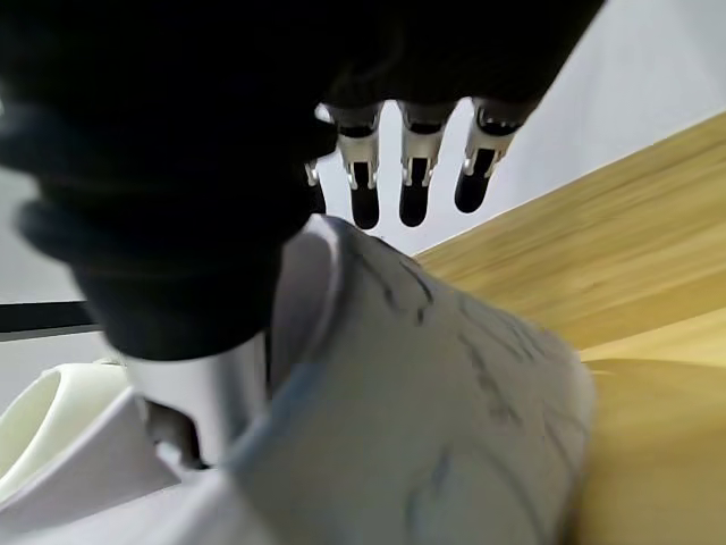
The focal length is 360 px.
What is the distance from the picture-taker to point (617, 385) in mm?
146

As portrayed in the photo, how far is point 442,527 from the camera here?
72 mm

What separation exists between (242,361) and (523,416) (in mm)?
81

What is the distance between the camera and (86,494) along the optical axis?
0.134 metres

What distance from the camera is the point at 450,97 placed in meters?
0.065

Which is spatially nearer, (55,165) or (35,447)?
(55,165)

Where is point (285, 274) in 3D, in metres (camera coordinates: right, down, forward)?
(-0.014, -0.003, 0.079)

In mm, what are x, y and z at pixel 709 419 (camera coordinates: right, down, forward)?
(114, 41, 111)

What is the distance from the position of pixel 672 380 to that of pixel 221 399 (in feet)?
0.544

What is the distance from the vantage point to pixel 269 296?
6.3 centimetres

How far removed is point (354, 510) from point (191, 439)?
0.106 ft

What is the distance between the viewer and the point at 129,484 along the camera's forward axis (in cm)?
13.9

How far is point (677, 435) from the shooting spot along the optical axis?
0.359 feet

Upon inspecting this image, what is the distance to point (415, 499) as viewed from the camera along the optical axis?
72 millimetres

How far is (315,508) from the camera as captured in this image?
0.201ft

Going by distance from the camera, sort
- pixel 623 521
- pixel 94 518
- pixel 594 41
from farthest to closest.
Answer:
pixel 594 41 → pixel 94 518 → pixel 623 521

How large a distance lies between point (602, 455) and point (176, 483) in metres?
0.157

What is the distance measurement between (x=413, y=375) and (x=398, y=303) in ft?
0.055

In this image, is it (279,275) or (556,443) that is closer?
(279,275)

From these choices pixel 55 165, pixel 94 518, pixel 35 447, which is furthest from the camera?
pixel 35 447

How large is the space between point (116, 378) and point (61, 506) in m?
0.064

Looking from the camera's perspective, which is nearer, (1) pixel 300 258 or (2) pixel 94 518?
(1) pixel 300 258

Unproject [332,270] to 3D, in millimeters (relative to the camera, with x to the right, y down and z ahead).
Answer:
(-3, -4, 77)
